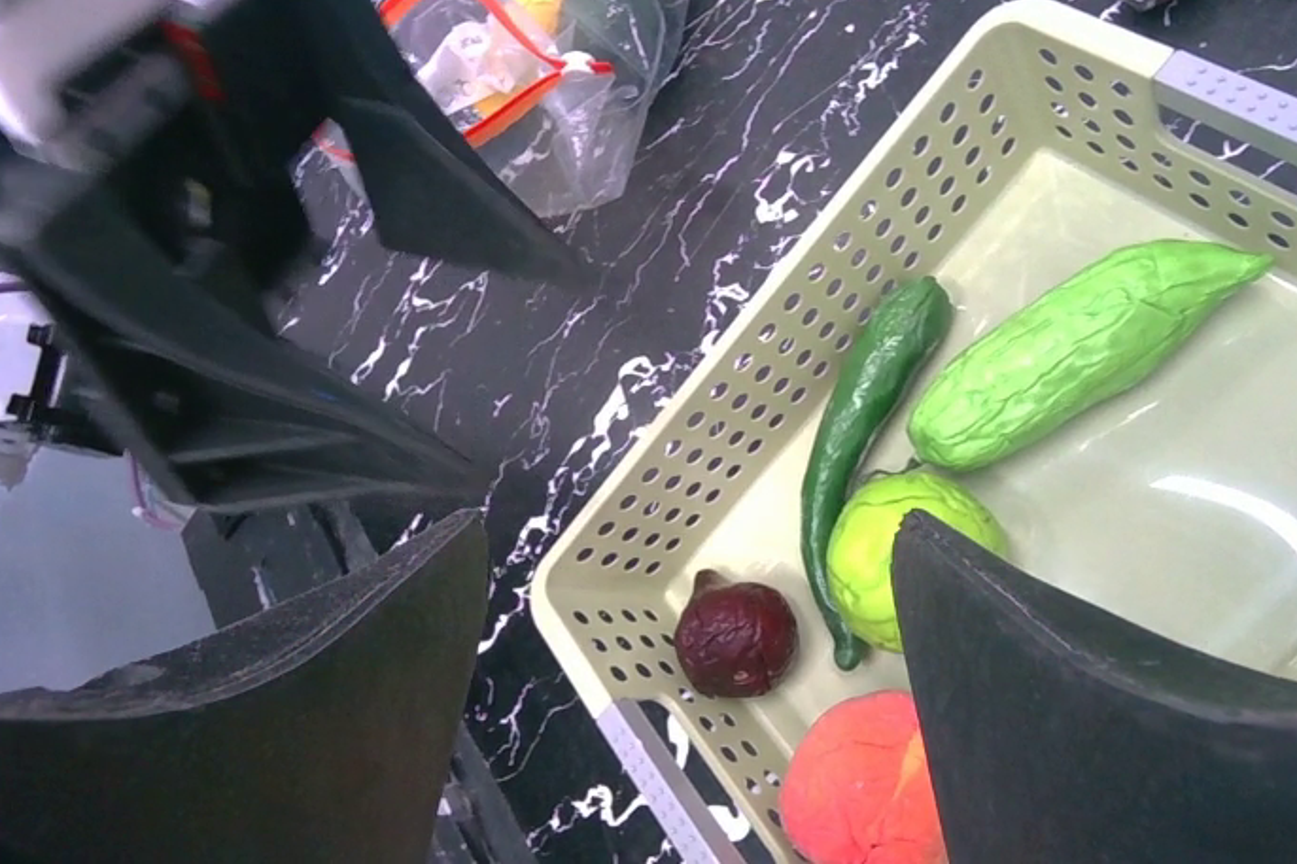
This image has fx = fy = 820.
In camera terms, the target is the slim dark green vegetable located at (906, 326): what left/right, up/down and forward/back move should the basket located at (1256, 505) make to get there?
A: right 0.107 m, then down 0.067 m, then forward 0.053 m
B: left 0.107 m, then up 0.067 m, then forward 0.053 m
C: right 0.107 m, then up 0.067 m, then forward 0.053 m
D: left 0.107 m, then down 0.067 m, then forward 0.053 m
B
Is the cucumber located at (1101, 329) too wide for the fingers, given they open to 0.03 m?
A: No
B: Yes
B
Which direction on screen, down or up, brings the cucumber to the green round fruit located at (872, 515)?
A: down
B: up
A
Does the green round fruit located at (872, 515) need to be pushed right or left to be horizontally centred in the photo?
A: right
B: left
B
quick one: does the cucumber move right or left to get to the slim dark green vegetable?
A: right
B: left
B
